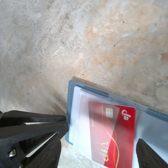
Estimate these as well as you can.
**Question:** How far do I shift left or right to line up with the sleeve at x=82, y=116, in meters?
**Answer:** 0.020m left

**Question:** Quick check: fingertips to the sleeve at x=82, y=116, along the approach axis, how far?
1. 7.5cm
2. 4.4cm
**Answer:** 2

